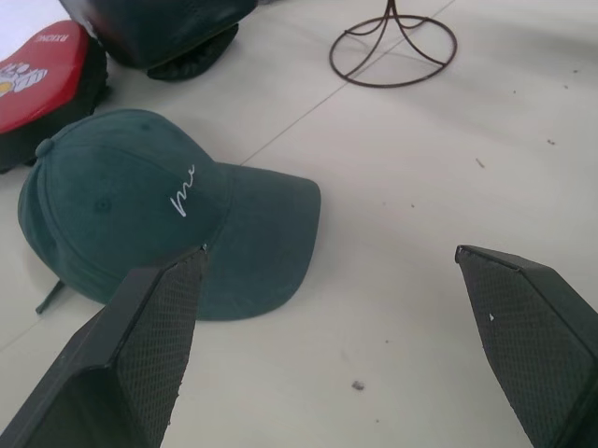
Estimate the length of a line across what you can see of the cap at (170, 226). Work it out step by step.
Actual span ≈ 21.5 cm
Edge pixels: (33, 167), (300, 282)
Span in pixels = √((300 − 33)² + (282 − 167)²) = 291 px
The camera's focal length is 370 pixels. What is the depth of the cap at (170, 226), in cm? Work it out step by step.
Distance = focal length × actual span / span in pixels = 370 × 21.5 / 291 = 27.3 cm
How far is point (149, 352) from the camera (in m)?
0.068
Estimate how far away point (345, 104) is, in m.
0.420
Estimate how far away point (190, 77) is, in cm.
51.8
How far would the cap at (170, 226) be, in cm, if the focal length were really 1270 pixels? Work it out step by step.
Distance = focal length × actual span / span in pixels = 1270 × 21.5 / 291 = 93.8 cm
